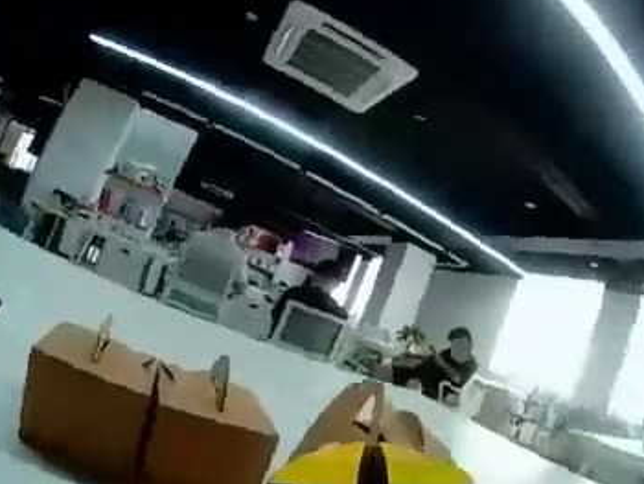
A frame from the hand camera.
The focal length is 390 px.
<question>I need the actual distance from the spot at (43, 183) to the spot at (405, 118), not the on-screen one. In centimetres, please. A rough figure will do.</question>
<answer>432 centimetres.</answer>
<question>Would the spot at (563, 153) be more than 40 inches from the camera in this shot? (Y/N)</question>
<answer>Y.</answer>
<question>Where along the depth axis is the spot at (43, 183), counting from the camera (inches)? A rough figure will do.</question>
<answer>155 inches.</answer>
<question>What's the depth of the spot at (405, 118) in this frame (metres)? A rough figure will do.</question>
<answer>3.13 metres.</answer>
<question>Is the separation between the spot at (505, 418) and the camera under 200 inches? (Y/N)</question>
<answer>Y.</answer>
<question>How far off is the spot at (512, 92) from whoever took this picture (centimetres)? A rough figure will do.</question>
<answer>225 centimetres.</answer>
